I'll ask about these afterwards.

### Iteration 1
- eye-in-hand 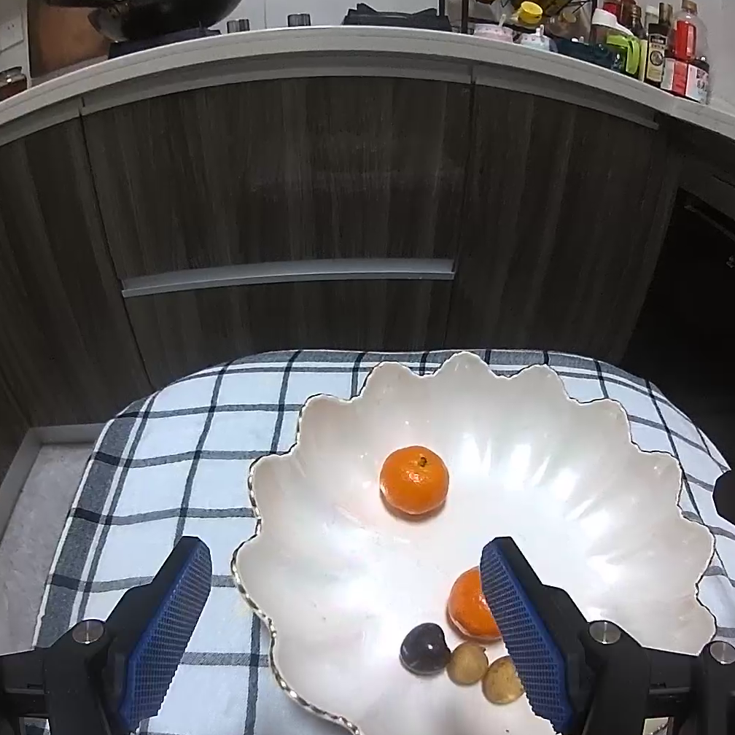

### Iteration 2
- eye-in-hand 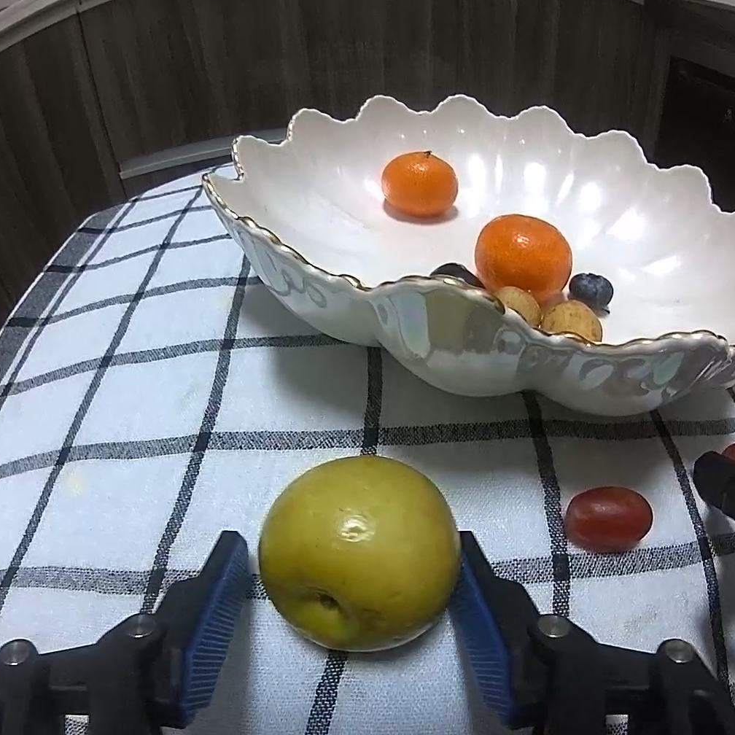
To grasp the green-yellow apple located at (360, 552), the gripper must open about 0.045 metres.
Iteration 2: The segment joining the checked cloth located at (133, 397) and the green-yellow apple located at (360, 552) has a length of 0.130 metres.
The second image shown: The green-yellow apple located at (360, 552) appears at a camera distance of 0.086 metres.
